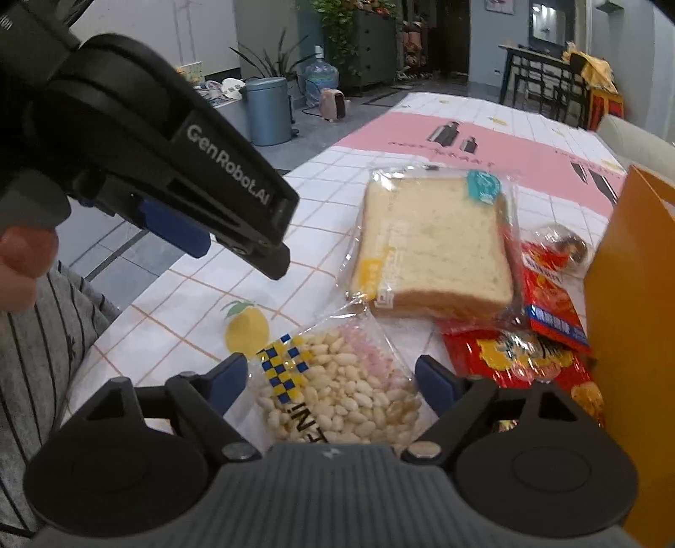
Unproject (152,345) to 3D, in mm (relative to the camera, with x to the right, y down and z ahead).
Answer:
(-124, 41, 187)

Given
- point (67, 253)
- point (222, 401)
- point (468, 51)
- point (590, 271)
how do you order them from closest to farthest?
point (222, 401)
point (590, 271)
point (67, 253)
point (468, 51)

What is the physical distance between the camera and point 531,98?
10.631 ft

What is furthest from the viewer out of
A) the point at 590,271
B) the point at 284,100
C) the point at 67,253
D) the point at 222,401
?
the point at 284,100

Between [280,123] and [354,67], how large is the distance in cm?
151.1

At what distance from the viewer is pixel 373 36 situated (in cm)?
250.5

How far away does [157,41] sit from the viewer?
113.6 cm

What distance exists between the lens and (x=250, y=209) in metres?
0.090

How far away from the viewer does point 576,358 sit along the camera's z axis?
5.48 inches

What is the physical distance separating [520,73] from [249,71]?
2962 mm

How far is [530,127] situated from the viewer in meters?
0.578

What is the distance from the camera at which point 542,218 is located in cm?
27.4

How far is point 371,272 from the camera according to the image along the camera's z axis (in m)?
0.183

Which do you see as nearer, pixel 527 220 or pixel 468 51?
pixel 527 220

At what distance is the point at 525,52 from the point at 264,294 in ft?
11.324

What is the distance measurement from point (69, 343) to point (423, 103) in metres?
0.853

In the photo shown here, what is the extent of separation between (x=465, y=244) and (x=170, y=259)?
0.984m

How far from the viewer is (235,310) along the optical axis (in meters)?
0.203

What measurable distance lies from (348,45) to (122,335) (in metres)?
3.129

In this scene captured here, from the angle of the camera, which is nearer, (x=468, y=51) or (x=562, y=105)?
(x=562, y=105)

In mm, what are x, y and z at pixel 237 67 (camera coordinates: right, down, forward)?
(-657, -1471, 1690)

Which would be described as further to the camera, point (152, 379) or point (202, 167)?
point (152, 379)

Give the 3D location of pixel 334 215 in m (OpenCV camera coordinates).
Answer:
(0.000, -0.063, 0.281)
